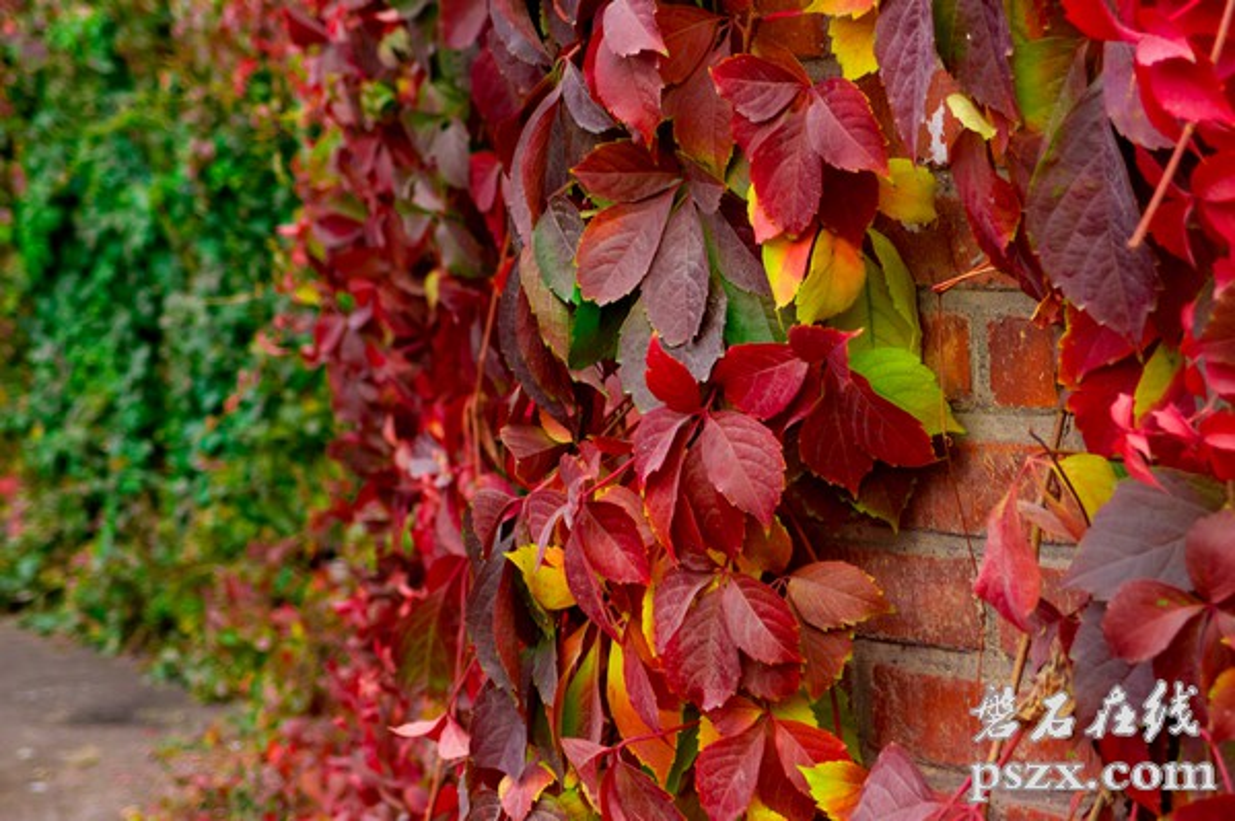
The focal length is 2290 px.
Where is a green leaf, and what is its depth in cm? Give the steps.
Location: (884, 305)
Edge pixels: (884, 346), (886, 237)
Apparent size = √((886 − 884)² + (346 − 237)²) = 109 px
Physical size ≈ 7.0 cm
Distance = focal length × physical size ÷ apparent size = 2290 × 7.0 ÷ 109 = 147.1 cm
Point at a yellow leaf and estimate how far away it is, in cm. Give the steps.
Location: (637, 725)
Edge pixels: (610, 645), (667, 778)
Apparent size = √((667 − 610)² + (778 − 645)²) = 145 px
Physical size ≈ 9.9 cm
Distance = focal length × physical size ÷ apparent size = 2290 × 9.9 ÷ 145 = 156.4 cm
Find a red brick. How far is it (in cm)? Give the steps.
Location: (921, 597)
Edge pixels: (832, 550), (980, 634)
Apparent size = √((980 − 832)² + (634 − 550)²) = 170 px
Physical size ≈ 11.1 cm
Distance = focal length × physical size ÷ apparent size = 2290 × 11.1 ÷ 170 = 149.5 cm
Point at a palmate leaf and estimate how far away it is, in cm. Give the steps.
Location: (1091, 221)
Edge pixels: (1069, 114), (1131, 340)
Apparent size = √((1131 − 1069)² + (340 − 114)²) = 234 px
Physical size ≈ 13.1 cm
Distance = focal length × physical size ÷ apparent size = 2290 × 13.1 ÷ 234 = 128.2 cm
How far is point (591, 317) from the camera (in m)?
1.572
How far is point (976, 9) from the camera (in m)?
1.326
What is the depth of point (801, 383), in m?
1.443
